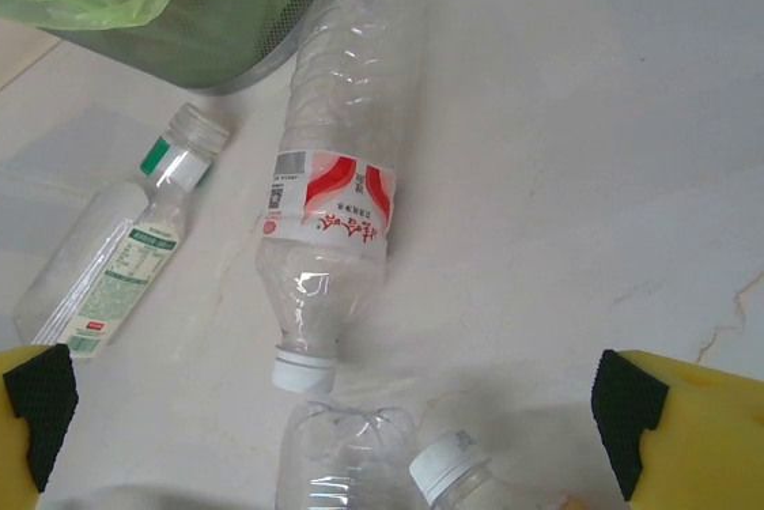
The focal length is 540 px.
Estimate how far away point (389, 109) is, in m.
0.300
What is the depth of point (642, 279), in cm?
22.9
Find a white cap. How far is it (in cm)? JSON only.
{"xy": [454, 454], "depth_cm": 21.2}
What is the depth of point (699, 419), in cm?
6.8
